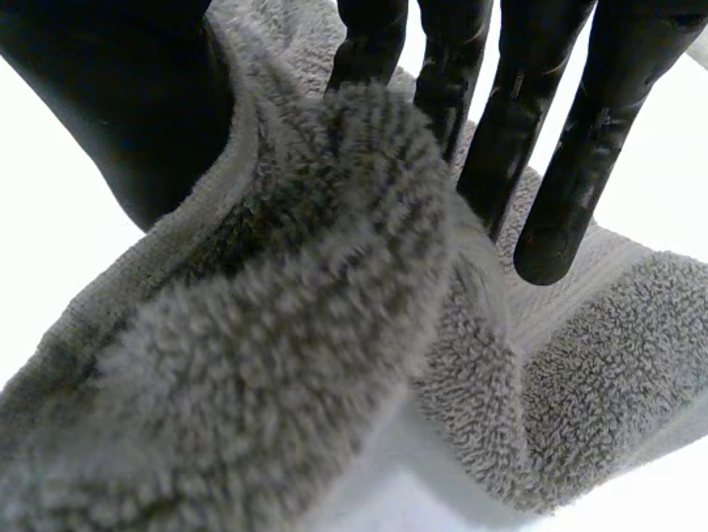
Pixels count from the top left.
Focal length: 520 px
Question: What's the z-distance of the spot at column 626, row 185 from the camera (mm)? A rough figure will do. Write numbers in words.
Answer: Three hundred eighty-eight millimetres.

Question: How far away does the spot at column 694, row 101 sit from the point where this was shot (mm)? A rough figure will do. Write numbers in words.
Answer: Four hundred eighty-two millimetres.

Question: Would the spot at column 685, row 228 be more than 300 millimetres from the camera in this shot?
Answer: Yes.

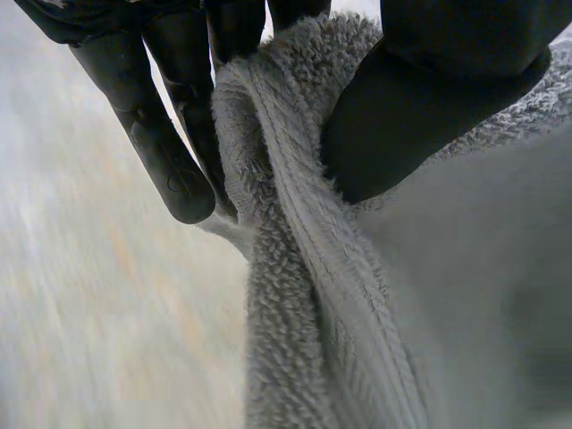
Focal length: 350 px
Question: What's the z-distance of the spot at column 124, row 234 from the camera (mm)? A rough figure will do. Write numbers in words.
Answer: Five hundred fifty-eight millimetres.

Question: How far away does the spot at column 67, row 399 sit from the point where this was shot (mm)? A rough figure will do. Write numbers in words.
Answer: Four hundred sixty-eight millimetres.

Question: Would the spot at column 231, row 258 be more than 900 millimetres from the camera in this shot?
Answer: No.

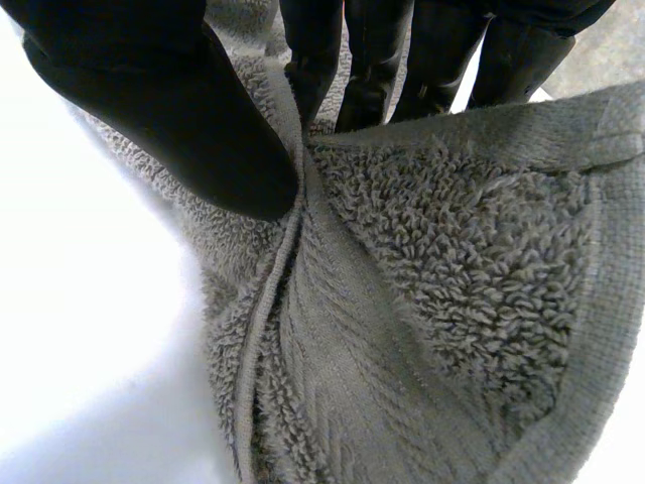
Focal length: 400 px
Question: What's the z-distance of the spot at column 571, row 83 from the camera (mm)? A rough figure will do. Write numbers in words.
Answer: Five hundred seventy-nine millimetres.

